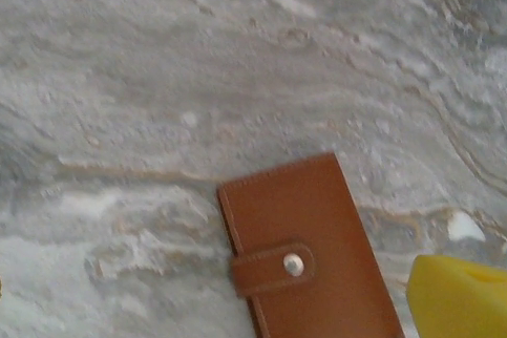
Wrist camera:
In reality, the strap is 2 cm wide.
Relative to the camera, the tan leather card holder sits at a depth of 21 cm.
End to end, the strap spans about 4 cm.
